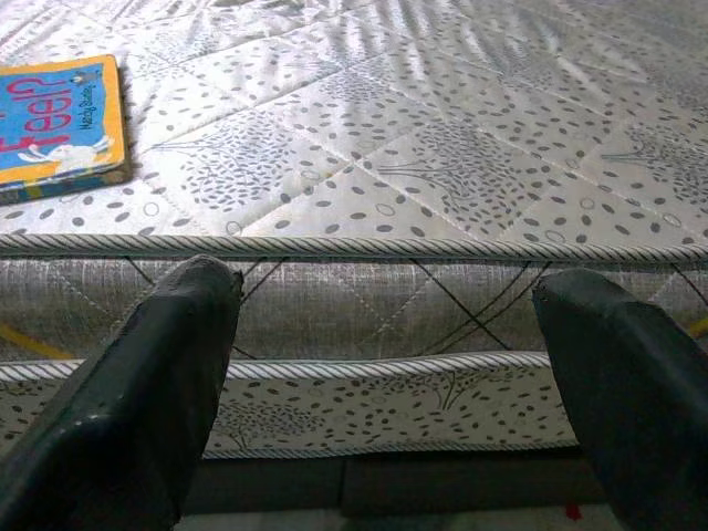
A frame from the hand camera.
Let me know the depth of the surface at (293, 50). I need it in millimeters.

Depth: 400 millimeters.

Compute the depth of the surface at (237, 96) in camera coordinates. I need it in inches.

The surface at (237, 96) sits about 13.2 inches away.

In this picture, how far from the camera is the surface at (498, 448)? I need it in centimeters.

I'd estimate 36.3 centimeters.

